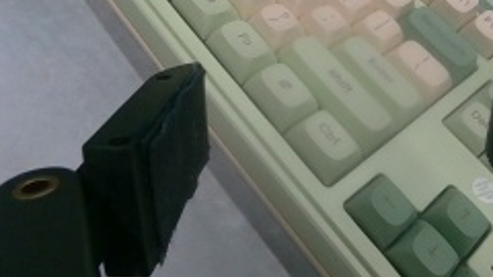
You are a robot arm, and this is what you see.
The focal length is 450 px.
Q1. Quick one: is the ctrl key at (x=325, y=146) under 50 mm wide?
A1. yep

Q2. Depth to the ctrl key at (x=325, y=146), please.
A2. 0.146 m

